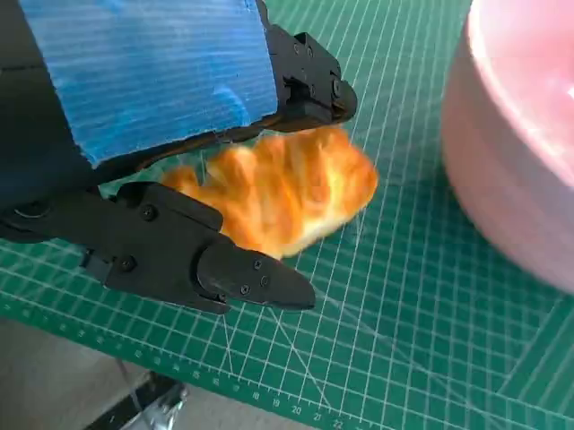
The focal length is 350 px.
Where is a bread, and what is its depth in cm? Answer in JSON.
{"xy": [283, 192], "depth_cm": 16.3}
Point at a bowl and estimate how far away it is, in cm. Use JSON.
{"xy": [507, 130], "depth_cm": 12.4}
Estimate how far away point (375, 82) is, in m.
0.27
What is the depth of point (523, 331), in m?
0.19
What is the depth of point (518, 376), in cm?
17.5
